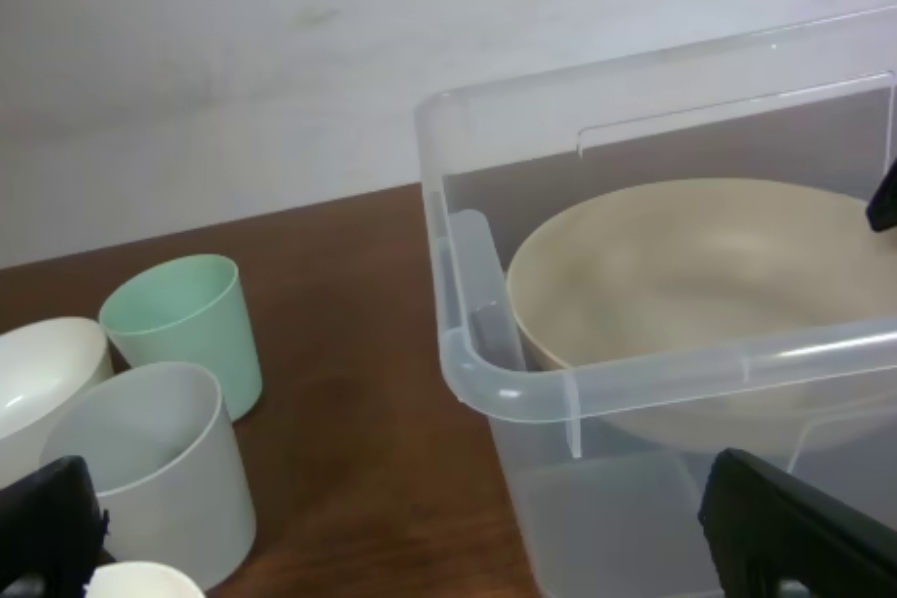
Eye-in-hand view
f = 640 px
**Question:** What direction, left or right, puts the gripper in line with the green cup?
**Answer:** Left

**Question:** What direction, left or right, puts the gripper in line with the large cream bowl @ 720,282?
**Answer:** Right

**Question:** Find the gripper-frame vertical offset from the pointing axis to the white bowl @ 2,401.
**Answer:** Down: 7.4 inches

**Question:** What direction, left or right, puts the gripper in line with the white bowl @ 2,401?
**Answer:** Left

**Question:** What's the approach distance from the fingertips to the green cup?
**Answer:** 8.0 inches

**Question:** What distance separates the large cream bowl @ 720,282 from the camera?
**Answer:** 14.3 inches

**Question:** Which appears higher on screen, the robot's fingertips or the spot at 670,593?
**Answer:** The robot's fingertips

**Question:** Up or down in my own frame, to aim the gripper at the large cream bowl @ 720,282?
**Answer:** Down

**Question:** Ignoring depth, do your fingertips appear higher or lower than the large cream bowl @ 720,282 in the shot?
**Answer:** Lower

